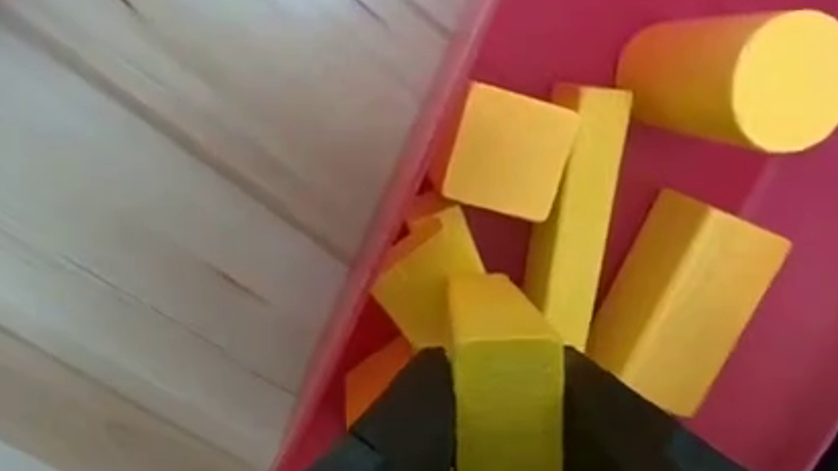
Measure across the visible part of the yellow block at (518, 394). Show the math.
Physical span ≈ 1.5 cm
Opposite edges: (455, 394), (563, 394)
Span in pixels = 563 − 455 = 108 px
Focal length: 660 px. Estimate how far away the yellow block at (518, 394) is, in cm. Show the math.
Depth = focal length × physical span ÷ span in pixels = 660 × 1.5 ÷ 108 = 9.2 cm
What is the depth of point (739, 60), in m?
0.139
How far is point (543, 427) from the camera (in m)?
0.088
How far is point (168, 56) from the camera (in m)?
0.180
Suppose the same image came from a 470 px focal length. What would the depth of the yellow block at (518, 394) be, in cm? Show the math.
Depth = focal length × physical span ÷ span in pixels = 470 × 1.5 ÷ 108 = 6.5 cm
